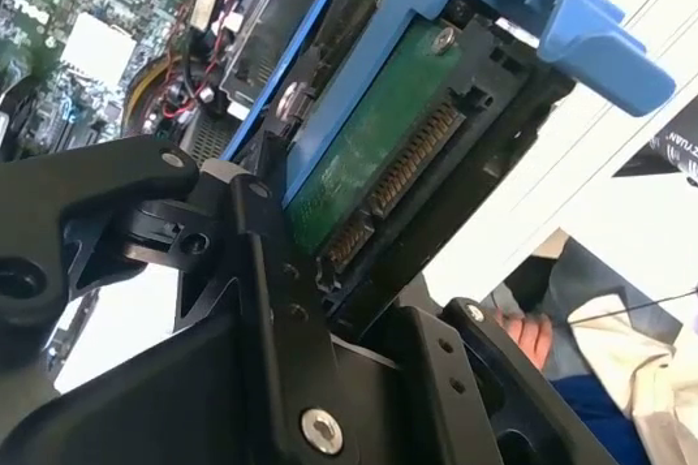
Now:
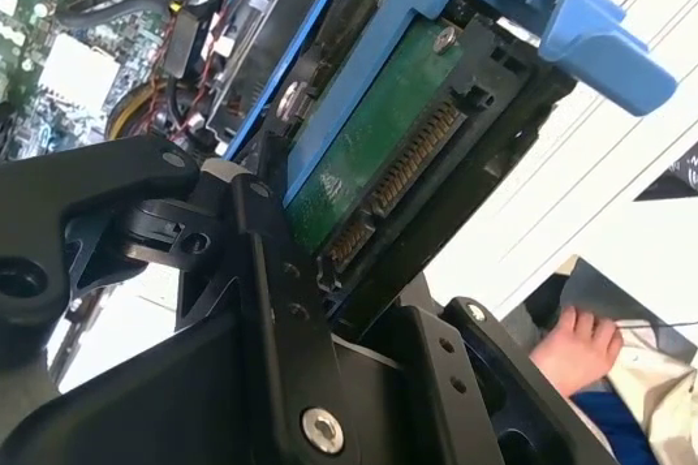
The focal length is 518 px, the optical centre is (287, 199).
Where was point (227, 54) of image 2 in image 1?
[236, 29]
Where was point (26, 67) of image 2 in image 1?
[49, 44]
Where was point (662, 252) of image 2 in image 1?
[646, 228]
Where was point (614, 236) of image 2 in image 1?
[600, 212]
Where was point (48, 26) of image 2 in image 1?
[71, 5]
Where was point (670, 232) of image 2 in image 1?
[653, 208]
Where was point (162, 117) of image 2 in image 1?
[175, 90]
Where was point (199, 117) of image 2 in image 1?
[209, 91]
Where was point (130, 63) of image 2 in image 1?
[146, 40]
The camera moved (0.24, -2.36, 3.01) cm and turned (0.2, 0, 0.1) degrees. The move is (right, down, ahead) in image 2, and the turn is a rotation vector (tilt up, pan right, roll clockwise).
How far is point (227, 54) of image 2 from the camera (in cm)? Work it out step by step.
In image 1: (236, 29)
Lens distortion: small
Corrected for the turn = (236, 29) rotated by (-0.2, 0, -0.1) degrees = (236, 31)
Shift in y = 31 − 54 = -23 px
Pixels from centre = 31 − 199 = -168 px
Depth = (focal length × move down − pixels from centre × move ahead) / shift = (518 × (-2.36) − (-168) × 3.01) / (-23) = (-1222.48 − (-505.68)) / (-23) = -716.8 / (-23) = 31.2 cm
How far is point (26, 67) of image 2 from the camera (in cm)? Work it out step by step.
In image 1: (49, 44)
Lens distortion: small
Corrected for the turn = (49, 44) rotated by (-0.2, 0, -0.1) degrees = (49, 46)
Shift in x = 49 − 26 = 23 px
Pixels from centre = 49 − 287 = -238 px
Depth = (focal length × move right − pixels from centre × move ahead) / shift = (518 × 0.24 − (-238) × 3.01) / 23 = (124.32 − (-716.38)) / 23 = 840.7 / 23 = 36.6 cm
